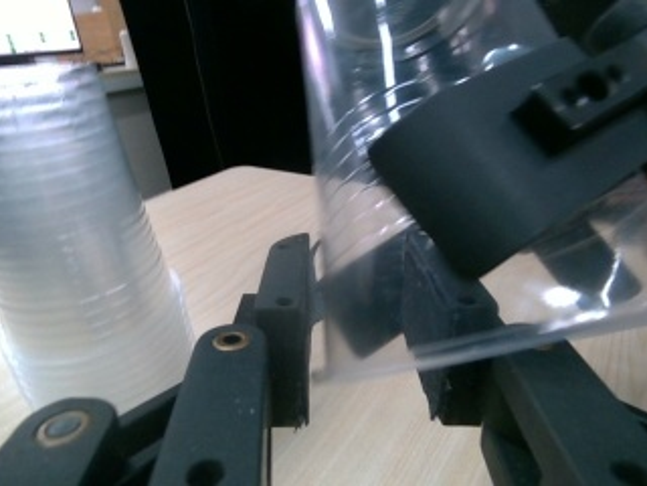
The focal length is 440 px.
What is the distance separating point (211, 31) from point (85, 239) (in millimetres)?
1270

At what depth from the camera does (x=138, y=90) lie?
1.686m

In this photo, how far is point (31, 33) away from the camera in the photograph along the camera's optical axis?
146.7 centimetres

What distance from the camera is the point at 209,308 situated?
33.5 centimetres

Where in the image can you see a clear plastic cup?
(362,122)

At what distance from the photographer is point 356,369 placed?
0.102m

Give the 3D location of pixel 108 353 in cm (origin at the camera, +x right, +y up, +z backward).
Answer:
(-7.9, -4.0, -15.9)

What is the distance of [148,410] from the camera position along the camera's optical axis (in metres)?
0.068

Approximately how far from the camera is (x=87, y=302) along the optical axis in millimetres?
152

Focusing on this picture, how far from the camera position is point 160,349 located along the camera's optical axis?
0.175 metres

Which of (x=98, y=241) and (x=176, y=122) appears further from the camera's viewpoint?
(x=176, y=122)

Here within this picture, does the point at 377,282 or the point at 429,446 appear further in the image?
the point at 429,446

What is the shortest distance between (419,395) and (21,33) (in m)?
1.795

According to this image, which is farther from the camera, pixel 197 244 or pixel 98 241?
pixel 197 244

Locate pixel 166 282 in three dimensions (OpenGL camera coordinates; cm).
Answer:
(-6.5, -1.6, -18.0)

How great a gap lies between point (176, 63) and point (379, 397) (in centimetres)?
129.9

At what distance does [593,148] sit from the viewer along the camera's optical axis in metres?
0.052

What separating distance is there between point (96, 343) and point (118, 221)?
4.4cm
